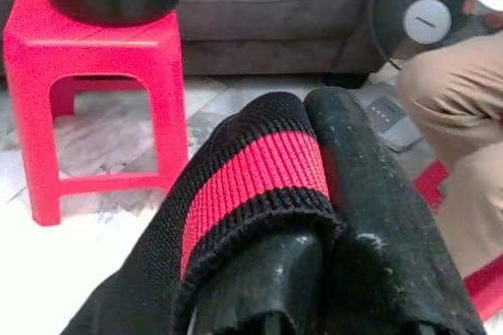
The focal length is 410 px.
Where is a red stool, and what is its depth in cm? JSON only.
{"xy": [52, 49], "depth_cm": 60.7}
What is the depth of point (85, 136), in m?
1.048
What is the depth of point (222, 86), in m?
1.270
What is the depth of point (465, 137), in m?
0.721
